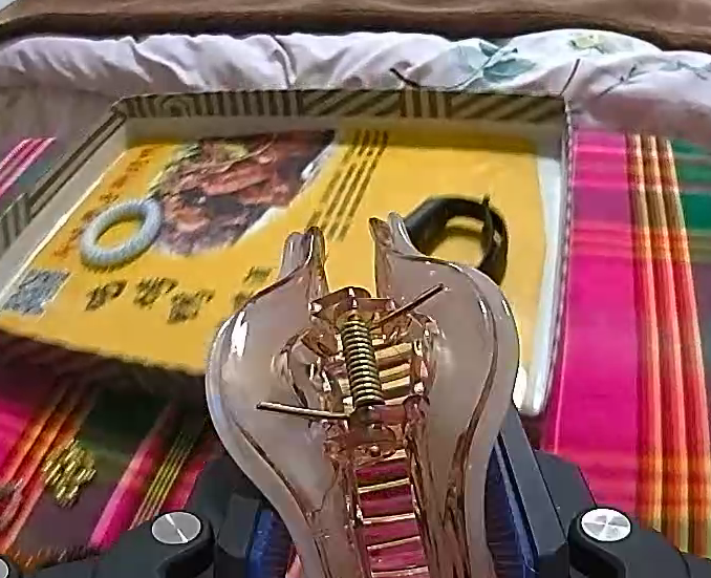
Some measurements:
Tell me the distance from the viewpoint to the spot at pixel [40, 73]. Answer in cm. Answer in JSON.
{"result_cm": 77.0}

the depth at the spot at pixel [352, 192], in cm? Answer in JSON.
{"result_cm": 37.4}

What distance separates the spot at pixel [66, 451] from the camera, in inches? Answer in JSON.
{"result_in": 10.6}

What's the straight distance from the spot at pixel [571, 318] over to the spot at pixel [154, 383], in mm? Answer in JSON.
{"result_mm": 189}

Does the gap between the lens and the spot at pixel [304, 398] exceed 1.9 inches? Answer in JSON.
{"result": true}

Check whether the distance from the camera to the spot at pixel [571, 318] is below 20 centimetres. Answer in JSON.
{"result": false}

